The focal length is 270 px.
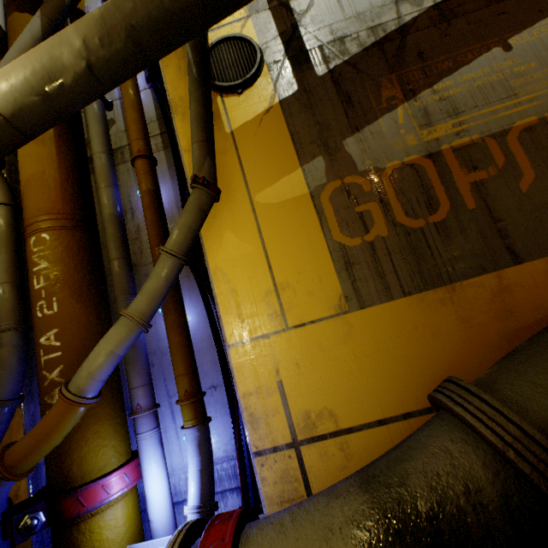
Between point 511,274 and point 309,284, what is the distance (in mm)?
1949

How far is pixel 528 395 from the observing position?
149 centimetres

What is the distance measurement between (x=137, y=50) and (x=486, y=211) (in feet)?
12.0

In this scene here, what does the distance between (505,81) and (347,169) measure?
1.98 metres

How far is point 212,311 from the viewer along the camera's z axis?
3381mm

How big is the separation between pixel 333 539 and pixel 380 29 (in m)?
4.89

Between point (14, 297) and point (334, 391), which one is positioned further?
point (14, 297)

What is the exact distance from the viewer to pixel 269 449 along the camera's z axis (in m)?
2.65

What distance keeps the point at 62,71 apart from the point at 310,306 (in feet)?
10.0

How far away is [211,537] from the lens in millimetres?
1681

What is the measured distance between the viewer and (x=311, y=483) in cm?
255

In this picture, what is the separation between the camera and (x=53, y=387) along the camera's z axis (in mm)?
2764

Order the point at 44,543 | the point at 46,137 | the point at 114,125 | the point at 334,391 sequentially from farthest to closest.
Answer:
the point at 114,125 → the point at 46,137 → the point at 44,543 → the point at 334,391

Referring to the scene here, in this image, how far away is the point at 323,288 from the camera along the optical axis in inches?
113

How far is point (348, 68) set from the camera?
3.30m

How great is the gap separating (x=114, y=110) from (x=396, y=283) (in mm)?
4746

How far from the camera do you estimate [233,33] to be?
3.51 meters

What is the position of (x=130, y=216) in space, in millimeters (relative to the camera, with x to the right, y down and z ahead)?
(-2006, -808, 3832)

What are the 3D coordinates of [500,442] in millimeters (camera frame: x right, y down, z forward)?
(1116, 829, 1351)

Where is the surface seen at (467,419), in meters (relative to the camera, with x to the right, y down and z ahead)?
(1.05, 0.79, 1.48)

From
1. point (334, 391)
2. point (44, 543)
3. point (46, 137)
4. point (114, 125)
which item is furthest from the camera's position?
point (114, 125)

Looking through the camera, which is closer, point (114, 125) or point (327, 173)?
point (327, 173)

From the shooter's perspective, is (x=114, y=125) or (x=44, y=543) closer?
(x=44, y=543)
